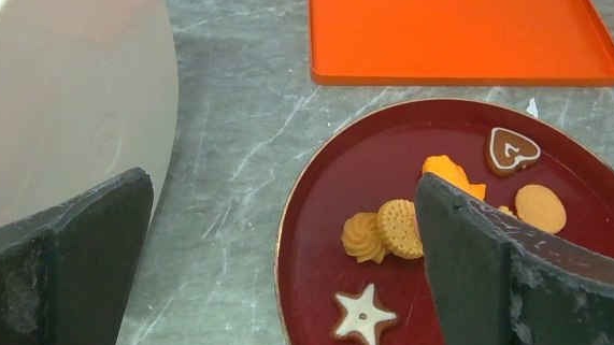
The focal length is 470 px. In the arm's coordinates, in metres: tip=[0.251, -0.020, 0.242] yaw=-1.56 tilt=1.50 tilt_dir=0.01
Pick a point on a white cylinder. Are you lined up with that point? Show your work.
White cylinder: pixel (12, 75)
Spot straight below the gripper: (281, 318)
Error right in the picture: about -0.108 m
Error up in the picture: about 0.048 m
Picture right, in the arm's axes = (cos(yaw), sin(yaw)) = (cos(-1.56), sin(-1.56)) = (0.011, -1.000)
Picture up, in the arm's axes = (-sin(yaw), cos(yaw)) = (1.000, 0.011)
Move = error right * picture right + error up * picture up = -0.108 * (0.011, -1.000) + 0.048 * (1.000, 0.011) = (0.047, 0.109) m
Target = tip + move = (0.251, -0.020) + (0.047, 0.109) = (0.298, 0.089) m
Distance to move = sqrt(0.047^2 + 0.109^2) = 0.119 m
Lined up (within 0.02 m)? 0.119 >= 0.02, so no
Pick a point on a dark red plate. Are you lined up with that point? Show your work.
Dark red plate: pixel (360, 173)
Spot straight below the gripper: (281, 318)
Error right in the picture: about 0.064 m
Error up in the picture: about 0.125 m
Picture right, in the arm's axes = (cos(yaw), sin(yaw)) = (cos(-1.56), sin(-1.56)) = (0.011, -1.000)
Picture up, in the arm's axes = (-sin(yaw), cos(yaw)) = (1.000, 0.011)
Move = error right * picture right + error up * picture up = 0.064 * (0.011, -1.000) + 0.125 * (1.000, 0.011) = (0.126, -0.063) m
Target = tip + move = (0.251, -0.020) + (0.126, -0.063) = (0.377, -0.083) m
Distance to move = sqrt(0.126^2 + (-0.063)^2) = 0.141 m
Lined up (within 0.02 m)? 0.141 >= 0.02, so no
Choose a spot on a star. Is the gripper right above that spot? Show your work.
Star: pixel (367, 318)
Spot straight below the gripper: (281, 318)
Error right in the picture: about 0.061 m
Error up in the picture: about 0.003 m
Picture right, in the arm's axes = (cos(yaw), sin(yaw)) = (cos(-1.56), sin(-1.56)) = (0.011, -1.000)
Picture up, in the arm's axes = (-sin(yaw), cos(yaw)) = (1.000, 0.011)
Move = error right * picture right + error up * picture up = 0.061 * (0.011, -1.000) + 0.003 * (1.000, 0.011) = (0.004, -0.061) m
Target = tip + move = (0.251, -0.020) + (0.004, -0.061) = (0.255, -0.081) m
Distance to move = sqrt(0.004^2 + (-0.061)^2) = 0.061 m
Lined up (within 0.02 m)? 0.061 >= 0.02, so no
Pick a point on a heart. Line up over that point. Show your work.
Heart: pixel (512, 151)
Spot straight below the gripper: (281, 318)
Error right in the picture: about 0.199 m
Error up in the picture: about 0.144 m
Picture right, in the arm's axes = (cos(yaw), sin(yaw)) = (cos(-1.56), sin(-1.56)) = (0.011, -1.000)
Picture up, in the arm's axes = (-sin(yaw), cos(yaw)) = (1.000, 0.011)
Move = error right * picture right + error up * picture up = 0.199 * (0.011, -1.000) + 0.144 * (1.000, 0.011) = (0.146, -0.197) m
Target = tip + move = (0.251, -0.020) + (0.146, -0.197) = (0.397, -0.217) m
Distance to move = sqrt(0.146^2 + (-0.197)^2) = 0.245 m
Lined up before moving (within 0.02 m)? 0.245 >= 0.02, so no
